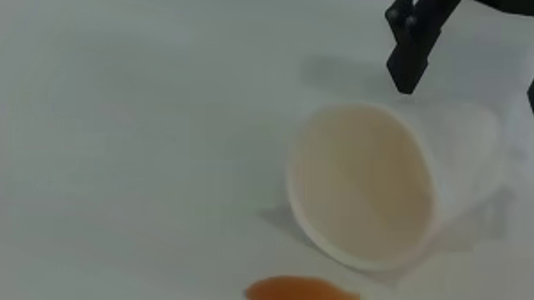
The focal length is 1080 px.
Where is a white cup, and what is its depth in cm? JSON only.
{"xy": [380, 174], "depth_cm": 45.9}
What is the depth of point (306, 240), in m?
0.47
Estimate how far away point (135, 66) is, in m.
0.60
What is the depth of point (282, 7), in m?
0.71
